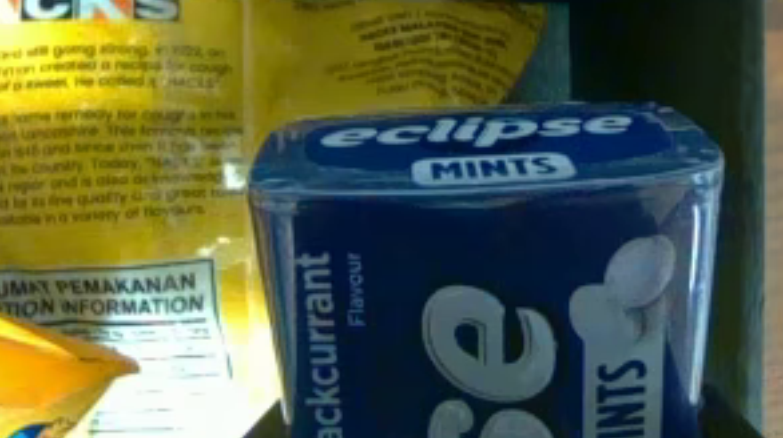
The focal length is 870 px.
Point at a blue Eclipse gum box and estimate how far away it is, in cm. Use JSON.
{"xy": [485, 236], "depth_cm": 6.8}
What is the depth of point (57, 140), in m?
0.117
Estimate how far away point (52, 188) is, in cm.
11.7
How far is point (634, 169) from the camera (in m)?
0.070
